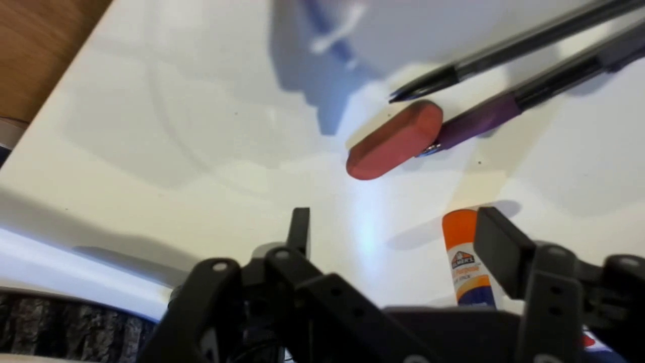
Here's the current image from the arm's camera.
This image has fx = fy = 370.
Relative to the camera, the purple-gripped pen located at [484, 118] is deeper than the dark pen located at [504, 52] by 24 mm.
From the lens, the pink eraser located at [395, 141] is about 184 mm away.
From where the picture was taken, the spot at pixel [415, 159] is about 207 mm away.
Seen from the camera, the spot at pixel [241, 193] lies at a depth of 235 mm.
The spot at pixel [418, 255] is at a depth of 307 mm.
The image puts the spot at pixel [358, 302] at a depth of 90 mm.
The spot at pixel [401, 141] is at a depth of 183 mm.
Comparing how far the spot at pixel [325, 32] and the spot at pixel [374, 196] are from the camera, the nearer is the spot at pixel [325, 32].
